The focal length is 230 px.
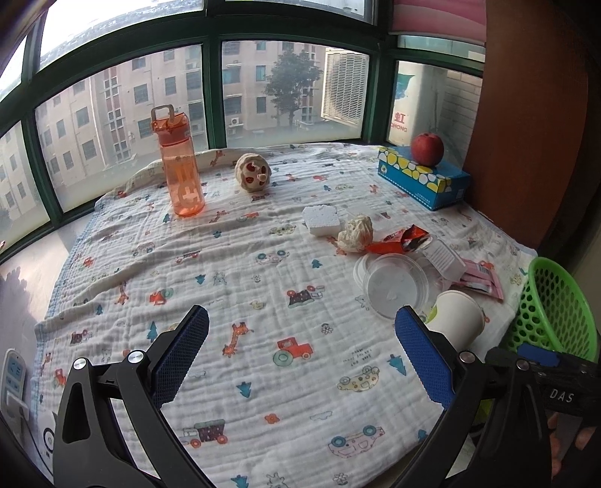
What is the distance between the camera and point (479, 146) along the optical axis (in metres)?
0.425

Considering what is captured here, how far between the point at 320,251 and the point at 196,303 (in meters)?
0.208

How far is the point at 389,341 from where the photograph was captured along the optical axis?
249mm

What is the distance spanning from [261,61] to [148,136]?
0.403 m

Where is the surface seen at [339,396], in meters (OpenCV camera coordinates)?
(0.038, 0.159, 0.199)

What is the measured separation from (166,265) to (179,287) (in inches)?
2.33

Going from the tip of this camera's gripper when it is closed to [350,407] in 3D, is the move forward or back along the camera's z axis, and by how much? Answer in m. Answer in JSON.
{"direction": "forward", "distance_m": 0.056}

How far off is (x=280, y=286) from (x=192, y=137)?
54.4cm

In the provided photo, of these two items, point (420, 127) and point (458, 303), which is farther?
point (420, 127)

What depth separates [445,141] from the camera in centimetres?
100.1

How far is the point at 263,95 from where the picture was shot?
1.996 feet

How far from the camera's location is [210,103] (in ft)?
1.700

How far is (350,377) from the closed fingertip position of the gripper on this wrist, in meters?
0.149

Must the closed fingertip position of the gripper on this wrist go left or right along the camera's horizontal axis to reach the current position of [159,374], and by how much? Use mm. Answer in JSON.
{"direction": "left", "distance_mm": 50}

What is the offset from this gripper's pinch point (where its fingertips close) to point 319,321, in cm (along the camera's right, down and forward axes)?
(2.1, 6.3, 14.4)

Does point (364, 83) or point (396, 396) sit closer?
point (396, 396)

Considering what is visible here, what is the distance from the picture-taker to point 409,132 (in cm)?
95.5

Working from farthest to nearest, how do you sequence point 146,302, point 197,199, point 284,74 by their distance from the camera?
point 284,74, point 197,199, point 146,302

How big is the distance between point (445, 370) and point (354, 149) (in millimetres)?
809

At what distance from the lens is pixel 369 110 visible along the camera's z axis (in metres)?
0.792

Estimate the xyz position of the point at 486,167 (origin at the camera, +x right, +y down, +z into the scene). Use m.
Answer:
(0.471, -0.190, 0.429)

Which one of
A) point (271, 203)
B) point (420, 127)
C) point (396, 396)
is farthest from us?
point (420, 127)

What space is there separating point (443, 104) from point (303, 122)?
0.823 metres

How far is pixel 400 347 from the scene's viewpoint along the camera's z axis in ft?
0.789

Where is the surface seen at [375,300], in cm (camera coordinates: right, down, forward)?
(9.5, 7.5, 28.5)

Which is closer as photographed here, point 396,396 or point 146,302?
point 396,396

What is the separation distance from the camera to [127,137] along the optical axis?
0.480 m
